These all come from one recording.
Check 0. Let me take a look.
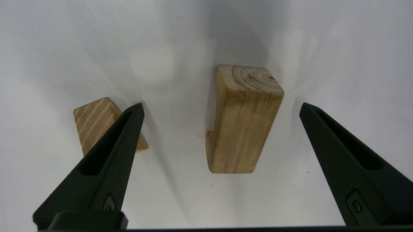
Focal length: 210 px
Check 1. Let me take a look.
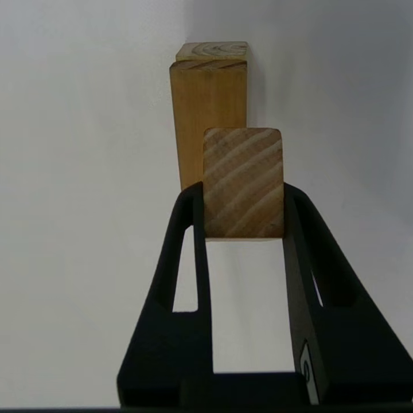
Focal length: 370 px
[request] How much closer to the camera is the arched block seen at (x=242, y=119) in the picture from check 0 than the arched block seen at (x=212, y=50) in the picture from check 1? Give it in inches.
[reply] 2 inches.
